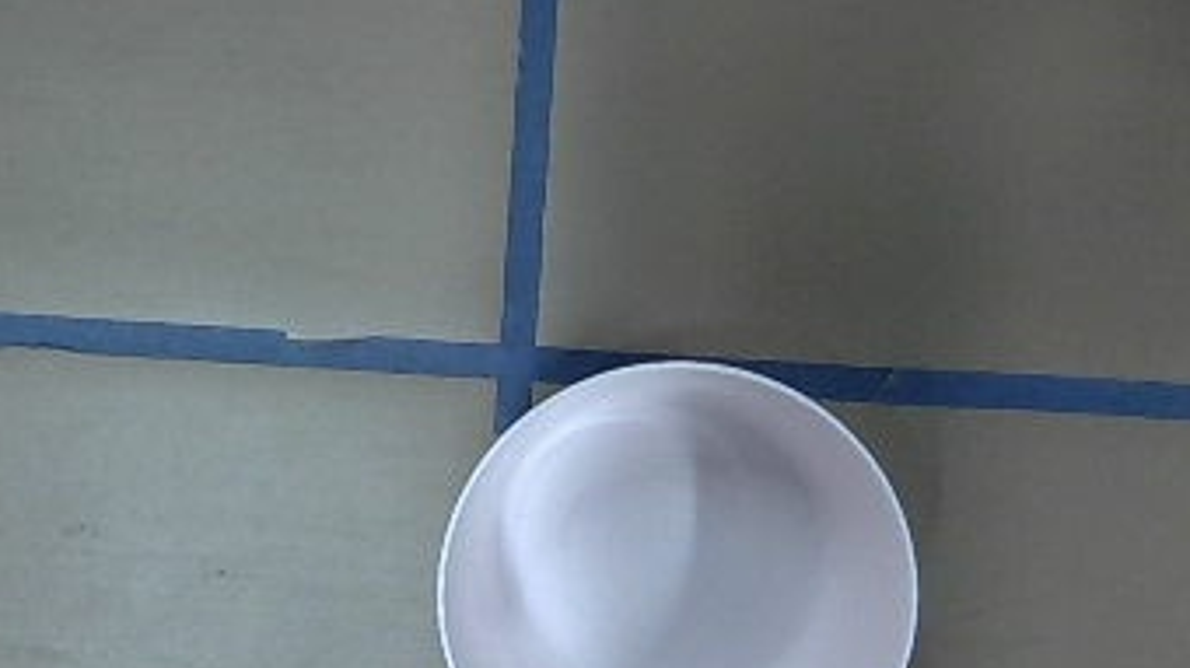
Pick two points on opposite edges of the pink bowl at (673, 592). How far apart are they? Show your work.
Real size ≈ 12.1 cm
Edge pixels: (439, 596), (918, 596)
Size in the image = 918 - 439 = 479 px
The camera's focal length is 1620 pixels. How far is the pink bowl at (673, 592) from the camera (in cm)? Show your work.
Depth = focal length · real size / size in the image = 1620 · 12.1 / 479 = 40.9 cm
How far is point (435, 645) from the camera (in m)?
0.456
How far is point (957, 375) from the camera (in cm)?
44.1
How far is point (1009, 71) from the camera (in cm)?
43.2
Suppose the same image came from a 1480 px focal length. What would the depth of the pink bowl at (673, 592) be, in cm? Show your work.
Depth = focal length · real size / size in the image = 1480 · 12.1 / 479 = 37.4 cm
